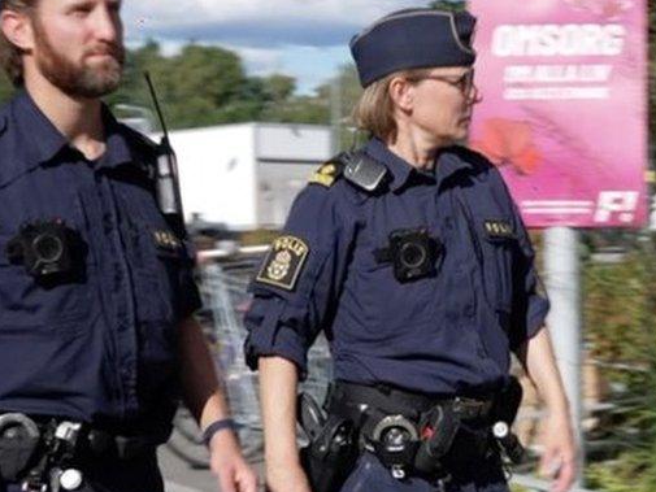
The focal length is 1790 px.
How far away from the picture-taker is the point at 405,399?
4.13 meters

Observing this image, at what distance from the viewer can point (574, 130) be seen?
7306mm

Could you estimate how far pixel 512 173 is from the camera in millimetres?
7318

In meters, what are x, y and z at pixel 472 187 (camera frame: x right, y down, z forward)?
(0.34, -0.14, 4.31)

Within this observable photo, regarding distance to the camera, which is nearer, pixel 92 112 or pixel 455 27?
pixel 92 112

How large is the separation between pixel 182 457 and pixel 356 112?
5.98 meters

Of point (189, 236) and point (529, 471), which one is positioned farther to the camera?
point (529, 471)

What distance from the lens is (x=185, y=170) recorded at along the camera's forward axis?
4716 cm

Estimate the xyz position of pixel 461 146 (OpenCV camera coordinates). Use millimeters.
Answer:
(328, -246, 4425)

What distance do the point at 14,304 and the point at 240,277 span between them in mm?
6426

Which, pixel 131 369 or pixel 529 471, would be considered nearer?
pixel 131 369

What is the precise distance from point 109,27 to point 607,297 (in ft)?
15.6

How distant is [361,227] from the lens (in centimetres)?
420

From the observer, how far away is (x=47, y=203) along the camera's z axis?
11.3 feet

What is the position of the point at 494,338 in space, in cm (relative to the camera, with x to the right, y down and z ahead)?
(39, 21, 419)

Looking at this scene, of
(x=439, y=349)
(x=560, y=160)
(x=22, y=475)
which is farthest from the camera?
(x=560, y=160)

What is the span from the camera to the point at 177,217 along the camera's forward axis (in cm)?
374

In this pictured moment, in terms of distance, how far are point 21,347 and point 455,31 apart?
1.44 m

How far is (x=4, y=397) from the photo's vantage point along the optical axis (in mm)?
3389

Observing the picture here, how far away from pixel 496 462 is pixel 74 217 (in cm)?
129

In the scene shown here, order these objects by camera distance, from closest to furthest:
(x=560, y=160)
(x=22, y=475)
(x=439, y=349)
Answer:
(x=22, y=475), (x=439, y=349), (x=560, y=160)

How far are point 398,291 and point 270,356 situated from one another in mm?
329

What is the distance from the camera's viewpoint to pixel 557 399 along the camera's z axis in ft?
14.2
